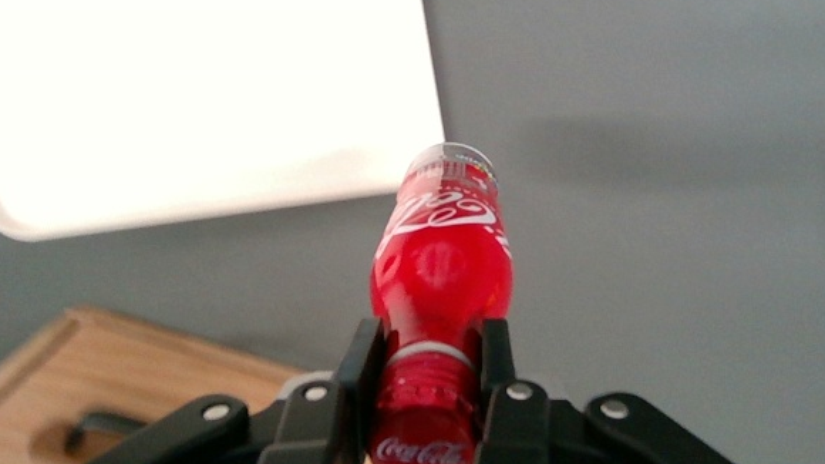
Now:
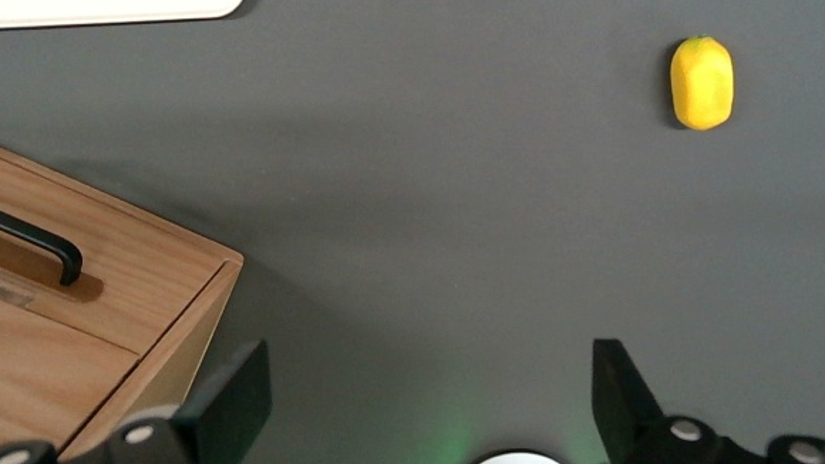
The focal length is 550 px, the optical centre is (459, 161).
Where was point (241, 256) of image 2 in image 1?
hidden
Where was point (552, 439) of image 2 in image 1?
out of view
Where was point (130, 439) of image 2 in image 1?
on the gripper
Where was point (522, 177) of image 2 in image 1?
[729, 306]
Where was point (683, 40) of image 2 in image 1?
out of view
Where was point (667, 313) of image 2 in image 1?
out of view
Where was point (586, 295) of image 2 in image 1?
[791, 411]
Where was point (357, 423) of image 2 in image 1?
out of view
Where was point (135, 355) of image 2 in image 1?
out of view
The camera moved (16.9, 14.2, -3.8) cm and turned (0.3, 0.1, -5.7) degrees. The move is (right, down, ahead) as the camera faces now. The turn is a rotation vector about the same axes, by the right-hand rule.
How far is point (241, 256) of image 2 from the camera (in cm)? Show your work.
Match in image 1: hidden, so can't triangulate
Depth ≈ 56.3 cm
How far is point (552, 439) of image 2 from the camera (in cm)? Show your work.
Match in image 1: out of view, so can't triangulate
Depth ≈ 64.9 cm
